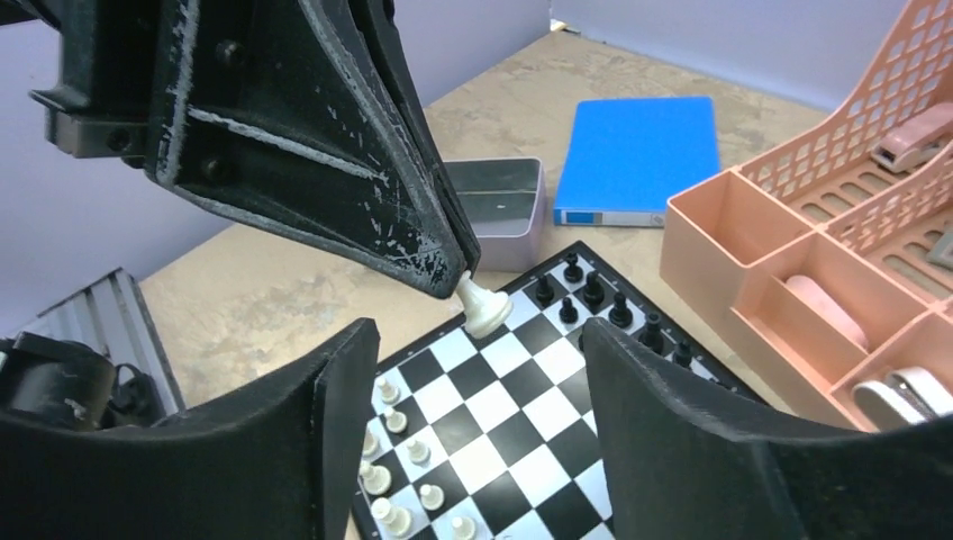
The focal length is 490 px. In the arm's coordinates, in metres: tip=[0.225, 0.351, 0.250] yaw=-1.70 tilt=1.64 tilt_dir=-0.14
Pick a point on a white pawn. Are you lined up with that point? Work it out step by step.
White pawn: at (488, 306)
Spot straight below the gripper: (480, 327)
Gap right in the image ≈ 0.005 m
Gap up in the image ≈ -0.002 m
Image right, in the arm's axes = (cos(yaw), sin(yaw)) = (cos(-1.70), sin(-1.70)) = (-0.129, -0.992)
Image up, in the arm's axes = (-sin(yaw), cos(yaw)) = (0.992, -0.129)
Move = gap right × image right + gap up × image up = 0.005 × (-0.129, -0.992) + (-0.002) × (0.992, -0.129) = (-0.003, -0.005) m
New position = tip + move = (0.225, 0.351) + (-0.003, -0.005) = (0.222, 0.346) m
Distance to move = √((-0.003)² + (-0.005)²) = 0.006 m
Lined up (within 0.02 m)? 0.006 < 0.02, so yes
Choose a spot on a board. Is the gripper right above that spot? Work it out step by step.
Board: at (495, 404)
Spot straight below the gripper: (480, 327)
Gap right in the image ≈ -0.037 m, after correcting for the viewing angle (in raw pixels, the point is right of the landing spot)
Gap up in the image ≈ 0.092 m, after correcting for the viewing angle (in raw pixels, the point is below the landing spot)
Image right, in the arm's axes = (cos(yaw), sin(yaw)) = (cos(-1.70), sin(-1.70)) = (-0.129, -0.992)
Image up, in the arm's axes = (-sin(yaw), cos(yaw)) = (0.992, -0.129)
Move = gap right × image right + gap up × image up = -0.037 × (-0.129, -0.992) + 0.092 × (0.992, -0.129) = (0.096, 0.025) m
New position = tip + move = (0.225, 0.351) + (0.096, 0.025) = (0.321, 0.376) m
Distance to move = √(0.096² + 0.025²) = 0.099 m
Lined up (within 0.02 m)? 0.099 ≥ 0.02, so no
